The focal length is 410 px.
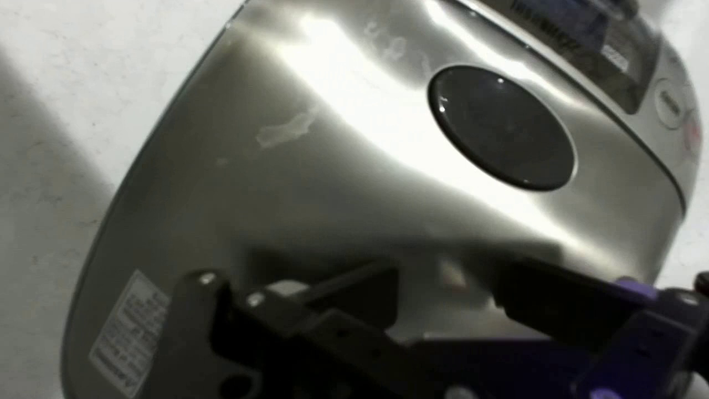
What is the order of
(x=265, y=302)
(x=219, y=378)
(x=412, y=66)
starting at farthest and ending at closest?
1. (x=412, y=66)
2. (x=265, y=302)
3. (x=219, y=378)

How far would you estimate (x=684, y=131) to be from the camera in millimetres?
161

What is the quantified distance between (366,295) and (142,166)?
0.302 feet

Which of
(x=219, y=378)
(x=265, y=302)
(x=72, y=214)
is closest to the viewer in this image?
(x=219, y=378)

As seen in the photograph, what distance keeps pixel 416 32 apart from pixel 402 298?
8.9cm

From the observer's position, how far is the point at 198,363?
8.5 centimetres

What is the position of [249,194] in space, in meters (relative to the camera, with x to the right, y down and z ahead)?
(-0.036, -0.002, 0.134)

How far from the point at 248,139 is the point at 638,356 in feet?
0.386

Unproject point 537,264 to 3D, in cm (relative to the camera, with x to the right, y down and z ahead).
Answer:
(5.8, 2.1, 13.2)

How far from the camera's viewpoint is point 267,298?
10.7 centimetres

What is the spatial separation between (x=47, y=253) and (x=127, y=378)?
298 mm

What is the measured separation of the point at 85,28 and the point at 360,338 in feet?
1.209

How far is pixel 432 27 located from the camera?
137 millimetres

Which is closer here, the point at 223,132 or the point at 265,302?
the point at 265,302

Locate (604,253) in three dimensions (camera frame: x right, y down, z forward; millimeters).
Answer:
(87, 18, 143)

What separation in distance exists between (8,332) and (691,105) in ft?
1.779

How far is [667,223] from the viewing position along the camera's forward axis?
0.157 m

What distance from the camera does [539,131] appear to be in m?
0.139

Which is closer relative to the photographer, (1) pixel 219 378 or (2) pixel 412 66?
(1) pixel 219 378

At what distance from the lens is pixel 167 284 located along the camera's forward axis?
139mm

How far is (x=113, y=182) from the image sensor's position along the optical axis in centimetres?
35.6

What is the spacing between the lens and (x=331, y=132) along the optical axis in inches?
5.18
